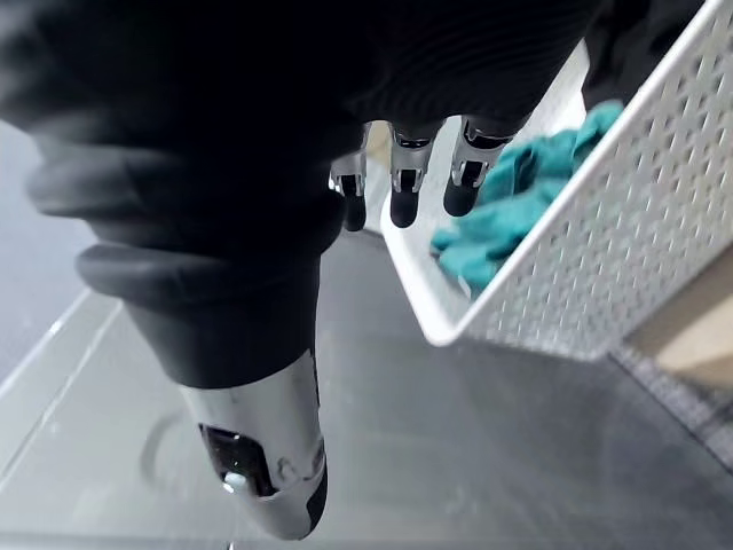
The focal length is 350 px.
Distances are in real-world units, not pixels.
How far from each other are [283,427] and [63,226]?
708mm

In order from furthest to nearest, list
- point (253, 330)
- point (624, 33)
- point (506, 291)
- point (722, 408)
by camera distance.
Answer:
1. point (722, 408)
2. point (624, 33)
3. point (506, 291)
4. point (253, 330)

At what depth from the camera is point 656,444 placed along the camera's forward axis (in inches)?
21.27

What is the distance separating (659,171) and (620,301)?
8.8 centimetres

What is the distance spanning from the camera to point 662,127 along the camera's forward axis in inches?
6.58

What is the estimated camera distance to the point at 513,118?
0.088 meters

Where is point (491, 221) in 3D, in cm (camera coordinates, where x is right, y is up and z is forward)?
(12.8, 6.3, 33.1)

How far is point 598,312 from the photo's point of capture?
0.228 m

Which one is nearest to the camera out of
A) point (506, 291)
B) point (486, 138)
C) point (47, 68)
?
point (47, 68)

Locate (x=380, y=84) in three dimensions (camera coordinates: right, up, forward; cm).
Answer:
(0.4, 3.6, 6.1)

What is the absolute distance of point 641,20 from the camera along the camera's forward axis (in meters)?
0.245

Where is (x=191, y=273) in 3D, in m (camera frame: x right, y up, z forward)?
(-0.025, 0.002, 0.053)

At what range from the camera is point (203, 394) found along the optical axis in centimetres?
6.5

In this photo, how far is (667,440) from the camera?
54.7cm

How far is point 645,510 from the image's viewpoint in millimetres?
394

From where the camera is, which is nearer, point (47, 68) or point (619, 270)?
point (47, 68)

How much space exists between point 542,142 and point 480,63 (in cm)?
31.0

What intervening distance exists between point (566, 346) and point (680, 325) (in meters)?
0.071

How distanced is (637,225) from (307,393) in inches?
8.48

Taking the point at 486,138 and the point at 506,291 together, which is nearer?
the point at 486,138

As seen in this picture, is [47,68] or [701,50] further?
[701,50]

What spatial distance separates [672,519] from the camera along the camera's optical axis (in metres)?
0.398

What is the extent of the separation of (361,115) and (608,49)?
34.1 cm
